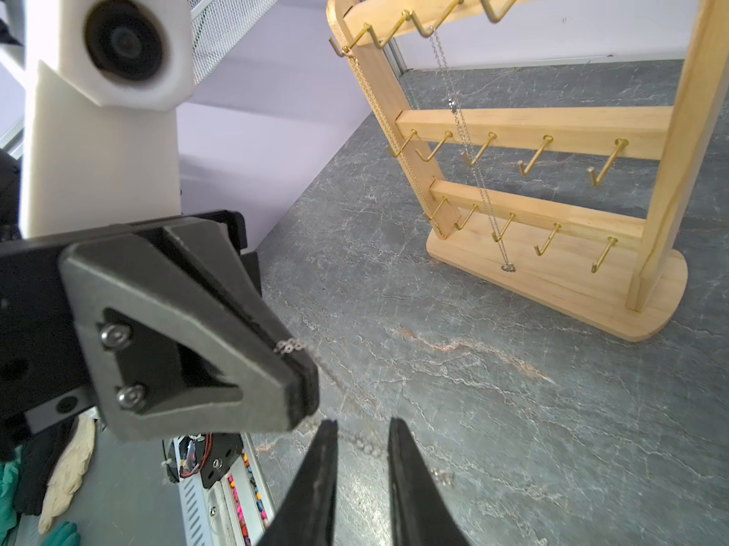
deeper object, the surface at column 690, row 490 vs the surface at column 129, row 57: the surface at column 690, row 490
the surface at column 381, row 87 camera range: 10 inches
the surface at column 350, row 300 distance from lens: 18 inches
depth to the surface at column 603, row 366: 11 inches
